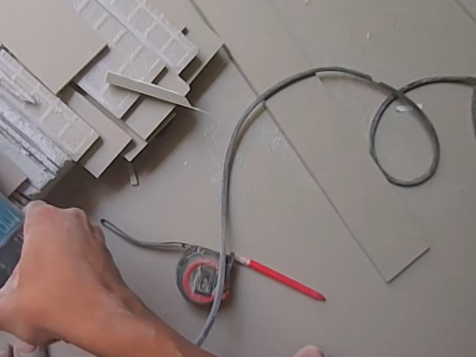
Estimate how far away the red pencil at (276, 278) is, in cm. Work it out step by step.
Opposite edges: (235, 256), (326, 299)
Actual size across the line of sight ≈ 12.5 cm
Size in the image = √((326 - 235)² + (299 - 256)²) = 101 px
Focal length ≈ 400 px
Depth = focal length · actual size / size in the image = 400 · 12.5 / 101 = 49.5 cm
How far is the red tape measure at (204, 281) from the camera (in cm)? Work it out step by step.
Opposite edges: (204, 247), (204, 308)
Actual size across the line of sight ≈ 7.0 cm
Size in the image = 308 - 247 = 61 px
Depth = focal length · actual size / size in the image = 400 · 7.0 / 61 = 45.9 cm
